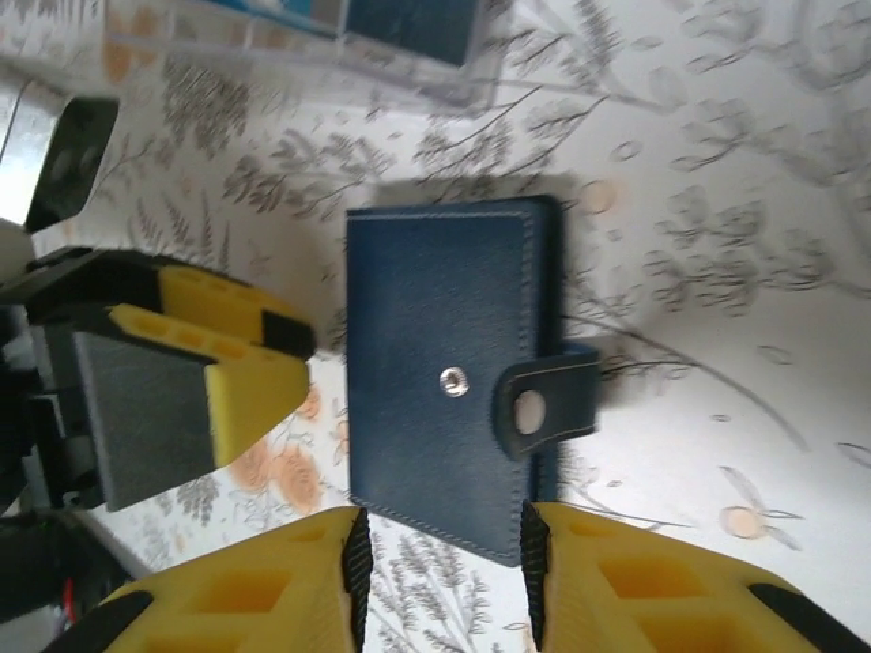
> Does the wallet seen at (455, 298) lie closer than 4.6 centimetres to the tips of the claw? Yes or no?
No
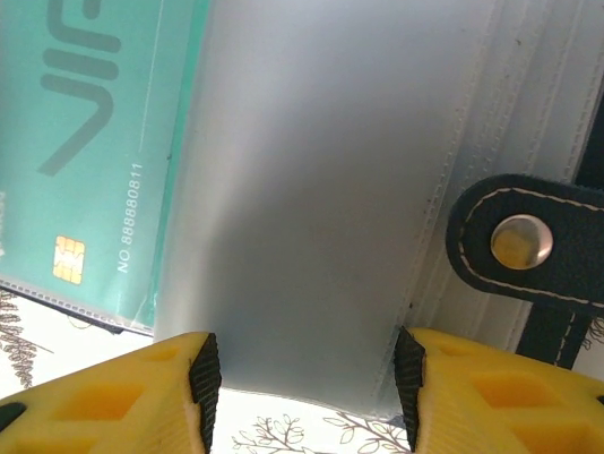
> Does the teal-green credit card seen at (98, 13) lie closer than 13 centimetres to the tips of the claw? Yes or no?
Yes
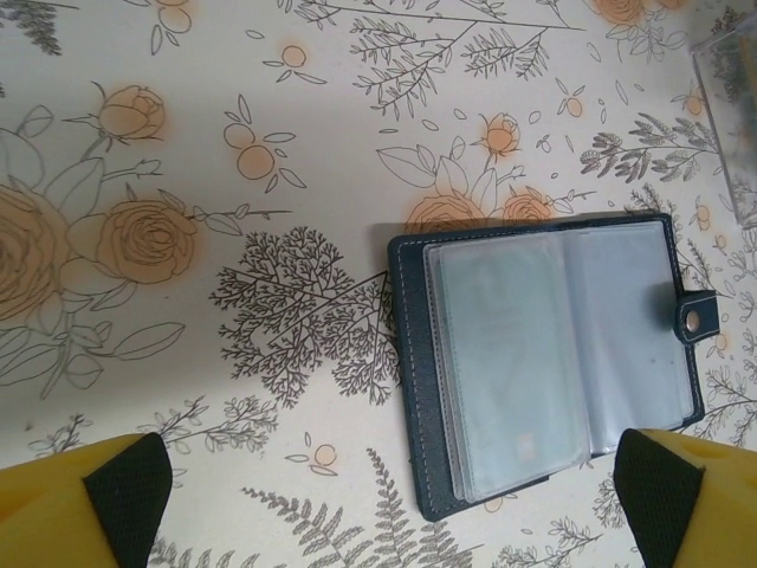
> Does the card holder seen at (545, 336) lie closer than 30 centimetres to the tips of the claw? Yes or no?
Yes
